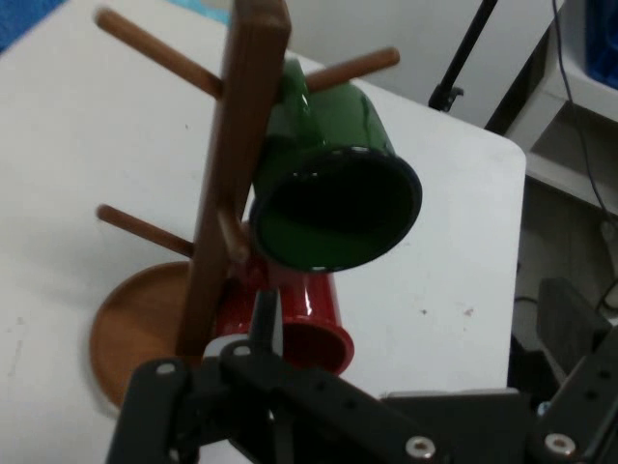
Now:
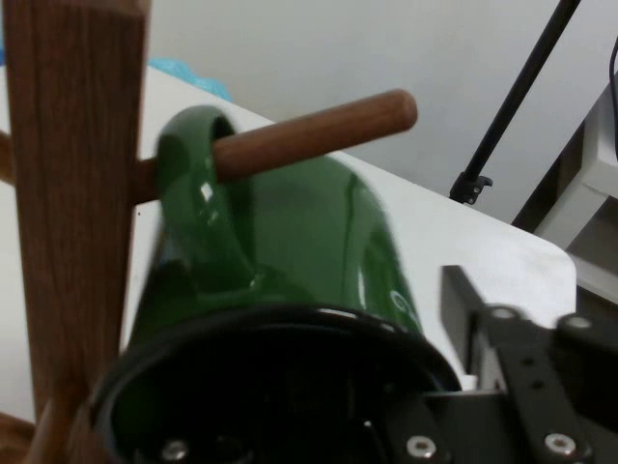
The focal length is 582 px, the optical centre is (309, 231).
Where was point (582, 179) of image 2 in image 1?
[544, 86]
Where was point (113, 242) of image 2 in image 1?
[262, 122]
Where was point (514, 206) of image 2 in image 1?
[486, 112]
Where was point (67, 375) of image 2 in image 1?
[226, 197]
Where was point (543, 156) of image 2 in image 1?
[510, 66]
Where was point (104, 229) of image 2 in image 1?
[259, 116]
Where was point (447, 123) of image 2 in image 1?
[426, 39]
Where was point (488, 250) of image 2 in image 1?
[457, 146]
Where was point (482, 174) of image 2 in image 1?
[455, 85]
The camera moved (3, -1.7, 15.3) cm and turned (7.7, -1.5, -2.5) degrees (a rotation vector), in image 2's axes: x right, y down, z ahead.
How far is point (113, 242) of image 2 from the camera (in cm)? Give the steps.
In image 1: (262, 122)
Lens distortion: small
Corrected for the turn = (262, 122) rotated by (-7.7, 1.5, 2.5) degrees = (281, 200)
Disparity in x = 281 - 113 = 168 px
Pixels from centre = 281 - 309 = -28 px
Depth = (focal length · move right - pixels from centre · move ahead) / disparity = (582 · 3 - (-28) · 15.3) / 168 = (1746 - (-428.4)) / 168 = 2174.4 / 168 = 12.9 cm
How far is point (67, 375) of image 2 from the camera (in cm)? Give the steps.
In image 1: (226, 197)
Lens distortion: small
Corrected for the turn = (226, 197) rotated by (-7.7, 1.5, 2.5) degrees = (241, 272)
Disparity in x = 241 - 67 = 174 px
Pixels from centre = 241 - 309 = -68 px
Depth = (focal length · move right - pixels from centre · move ahead) / disparity = (582 · 3 - (-68) · 15.3) / 174 = (1746 - (-1040.4)) / 174 = 2786.4 / 174 = 16.0 cm
